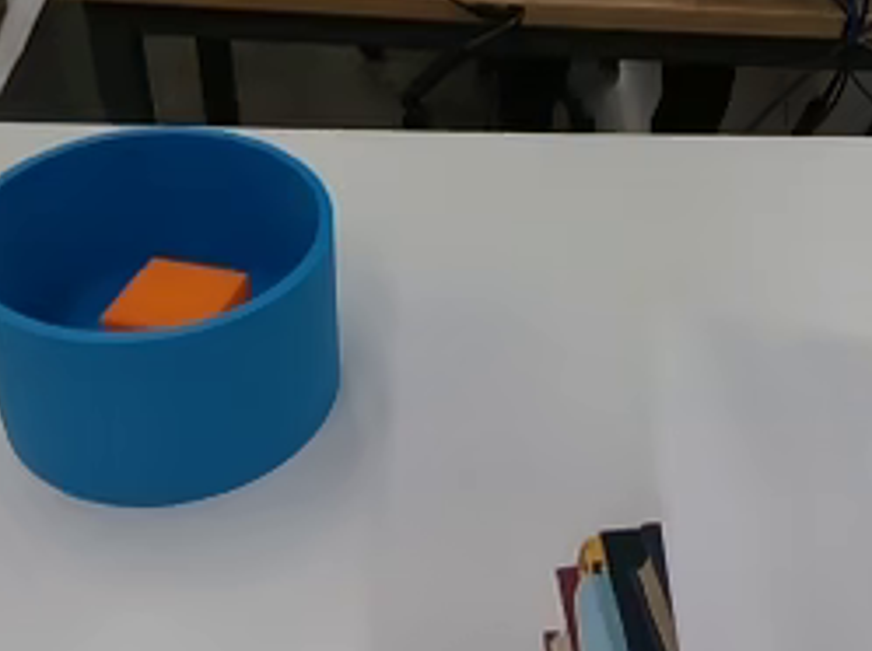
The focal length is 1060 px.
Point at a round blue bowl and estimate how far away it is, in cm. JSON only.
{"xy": [162, 418], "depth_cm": 45.7}
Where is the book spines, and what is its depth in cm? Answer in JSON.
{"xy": [614, 610], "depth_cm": 37.1}
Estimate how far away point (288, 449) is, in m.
0.51
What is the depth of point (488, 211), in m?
0.69
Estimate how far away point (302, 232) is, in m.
0.56
